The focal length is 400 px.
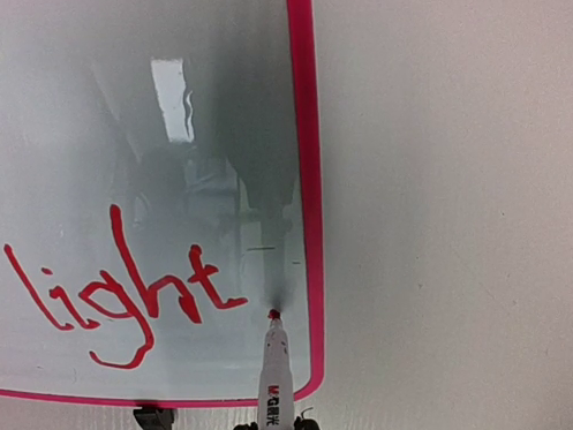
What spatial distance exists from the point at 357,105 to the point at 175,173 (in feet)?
0.53

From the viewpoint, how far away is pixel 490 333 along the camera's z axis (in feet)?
0.73

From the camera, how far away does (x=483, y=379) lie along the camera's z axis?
0.716ft

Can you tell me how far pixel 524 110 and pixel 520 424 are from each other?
0.735 ft

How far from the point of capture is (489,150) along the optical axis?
0.24 meters

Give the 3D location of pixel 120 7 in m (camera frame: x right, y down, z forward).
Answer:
(-0.044, -0.057, 0.091)

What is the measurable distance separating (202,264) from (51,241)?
59mm

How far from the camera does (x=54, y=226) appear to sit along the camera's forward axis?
127 mm

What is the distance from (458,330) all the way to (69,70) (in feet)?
0.79

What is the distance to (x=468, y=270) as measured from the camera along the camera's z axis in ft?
0.76

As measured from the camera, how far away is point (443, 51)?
0.845 ft

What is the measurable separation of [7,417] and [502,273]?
0.35 metres

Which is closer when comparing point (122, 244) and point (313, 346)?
point (122, 244)

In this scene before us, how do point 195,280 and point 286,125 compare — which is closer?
point 286,125

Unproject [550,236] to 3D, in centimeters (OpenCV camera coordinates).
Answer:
(18.4, 1.3, 23.5)

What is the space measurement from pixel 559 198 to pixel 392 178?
0.432 feet

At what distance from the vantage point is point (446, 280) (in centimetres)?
22.9

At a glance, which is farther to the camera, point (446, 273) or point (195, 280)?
point (446, 273)

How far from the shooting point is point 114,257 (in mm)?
136

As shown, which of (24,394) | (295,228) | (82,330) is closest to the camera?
(295,228)

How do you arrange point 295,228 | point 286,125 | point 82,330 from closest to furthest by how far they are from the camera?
point 286,125 → point 295,228 → point 82,330

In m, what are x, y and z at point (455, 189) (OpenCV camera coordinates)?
(0.109, -0.017, 0.239)

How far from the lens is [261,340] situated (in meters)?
0.17
